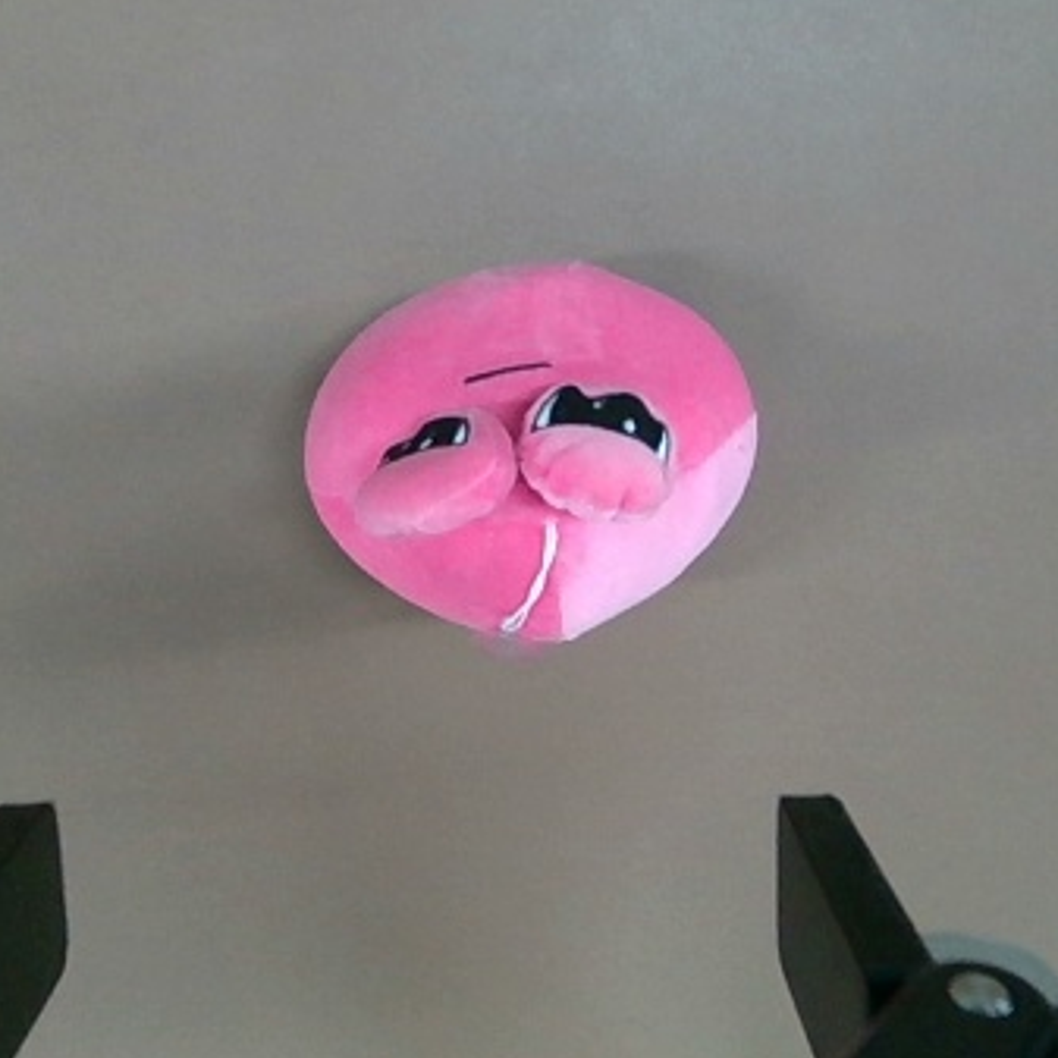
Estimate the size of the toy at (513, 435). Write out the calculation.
True size ≈ 16.9 cm
Edges: (346, 352), (714, 536)
Apparent size = √((714 - 346)² + (536 - 352)²) = 411 px
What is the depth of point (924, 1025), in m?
0.10
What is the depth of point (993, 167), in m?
0.56
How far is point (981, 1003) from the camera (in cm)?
10.6
